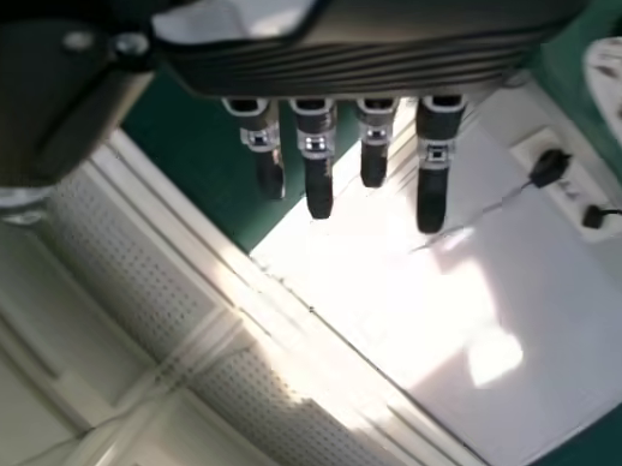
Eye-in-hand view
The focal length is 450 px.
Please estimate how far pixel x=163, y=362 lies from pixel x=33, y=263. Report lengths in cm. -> roughly 34.9 cm
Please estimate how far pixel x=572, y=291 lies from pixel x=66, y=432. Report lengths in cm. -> roughly 92.7 cm
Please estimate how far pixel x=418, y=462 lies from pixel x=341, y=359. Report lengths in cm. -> roughly 31.1 cm
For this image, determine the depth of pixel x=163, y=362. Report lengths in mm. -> roughly 938 mm
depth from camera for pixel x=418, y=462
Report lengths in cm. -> roughly 89.5 cm
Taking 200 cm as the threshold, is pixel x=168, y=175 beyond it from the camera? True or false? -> false
